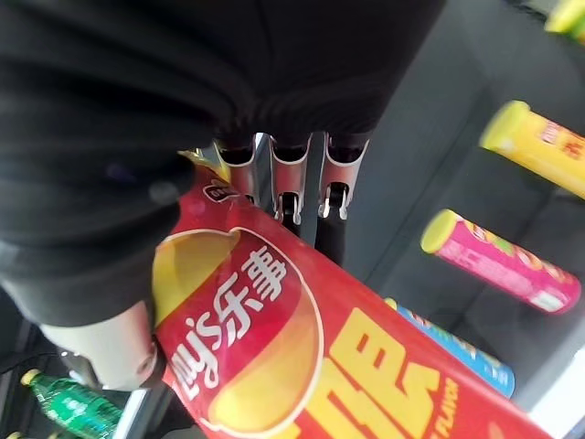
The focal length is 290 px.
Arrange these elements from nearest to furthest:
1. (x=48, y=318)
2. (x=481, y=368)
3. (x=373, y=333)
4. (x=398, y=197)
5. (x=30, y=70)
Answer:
1. (x=30, y=70)
2. (x=48, y=318)
3. (x=373, y=333)
4. (x=481, y=368)
5. (x=398, y=197)

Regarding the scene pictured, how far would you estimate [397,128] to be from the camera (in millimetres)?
544

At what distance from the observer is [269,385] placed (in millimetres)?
74

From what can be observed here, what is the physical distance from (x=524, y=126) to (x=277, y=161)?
0.363 metres

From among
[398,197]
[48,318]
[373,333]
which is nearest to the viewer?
[48,318]

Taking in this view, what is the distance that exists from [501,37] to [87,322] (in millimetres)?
674

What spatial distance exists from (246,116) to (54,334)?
0.220 feet

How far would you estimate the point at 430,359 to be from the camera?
0.268 ft

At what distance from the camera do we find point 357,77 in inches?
2.44

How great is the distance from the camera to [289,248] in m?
0.092

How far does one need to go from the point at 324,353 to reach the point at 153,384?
50mm

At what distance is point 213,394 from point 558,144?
1.455ft

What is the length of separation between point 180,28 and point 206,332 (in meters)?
0.069

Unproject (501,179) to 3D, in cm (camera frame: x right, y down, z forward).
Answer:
(40.2, -9.6, 52.1)

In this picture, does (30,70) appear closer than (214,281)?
Yes

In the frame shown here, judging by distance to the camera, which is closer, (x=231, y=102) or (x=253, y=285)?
(x=231, y=102)

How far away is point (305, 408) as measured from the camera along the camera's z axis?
7.2cm

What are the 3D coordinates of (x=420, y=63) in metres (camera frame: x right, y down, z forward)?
(0.251, -0.299, 0.509)

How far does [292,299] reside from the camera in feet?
0.272

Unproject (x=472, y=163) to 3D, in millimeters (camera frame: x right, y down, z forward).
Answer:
(353, -127, 526)

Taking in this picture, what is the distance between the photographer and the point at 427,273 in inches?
23.44

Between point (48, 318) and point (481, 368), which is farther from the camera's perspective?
point (481, 368)

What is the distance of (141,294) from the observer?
7.2 centimetres
